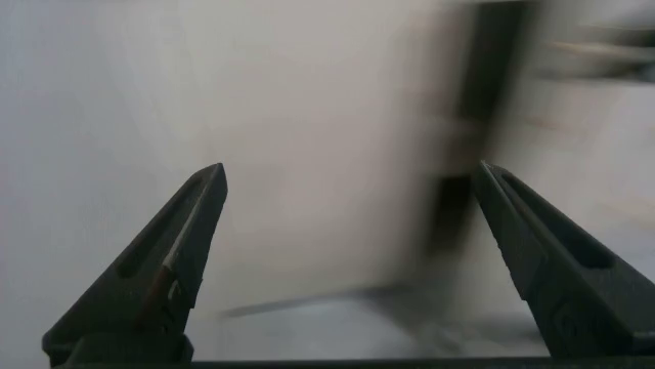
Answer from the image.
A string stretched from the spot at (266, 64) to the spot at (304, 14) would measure 0.073 m.
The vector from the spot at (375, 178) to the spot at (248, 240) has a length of 0.242 m.
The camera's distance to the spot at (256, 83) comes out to 0.422 m.
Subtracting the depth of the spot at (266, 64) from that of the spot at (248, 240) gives 0.167 m.
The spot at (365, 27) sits 0.413 m from the camera.
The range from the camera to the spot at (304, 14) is 0.388 m.
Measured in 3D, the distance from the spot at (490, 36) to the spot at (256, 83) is 0.328 m.
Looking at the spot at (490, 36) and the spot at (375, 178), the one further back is the spot at (375, 178).
